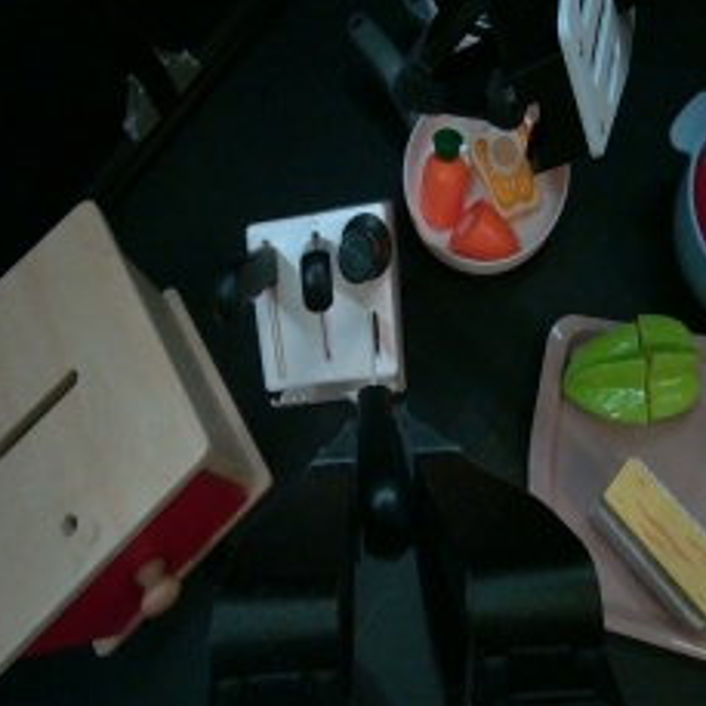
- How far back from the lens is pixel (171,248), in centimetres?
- 41.2cm, roughly.
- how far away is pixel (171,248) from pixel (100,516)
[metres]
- Estimated: 0.215m.
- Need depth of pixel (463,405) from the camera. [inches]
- About 13.4in from the camera.
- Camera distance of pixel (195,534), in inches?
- 12.1in, roughly.
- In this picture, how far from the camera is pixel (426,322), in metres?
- Pixel (426,322) sits about 0.361m away.
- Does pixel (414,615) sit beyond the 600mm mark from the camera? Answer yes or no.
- No.
